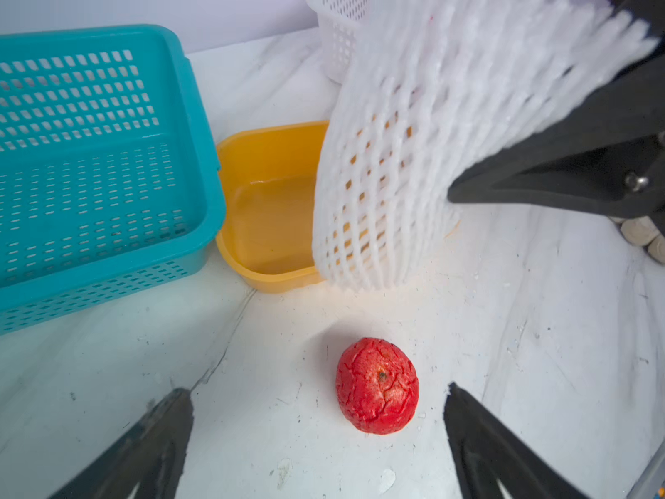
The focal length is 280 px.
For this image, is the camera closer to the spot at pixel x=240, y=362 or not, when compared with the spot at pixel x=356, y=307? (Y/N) Y
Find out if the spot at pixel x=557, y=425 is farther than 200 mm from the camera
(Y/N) Y
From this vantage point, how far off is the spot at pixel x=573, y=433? roughly 272 mm
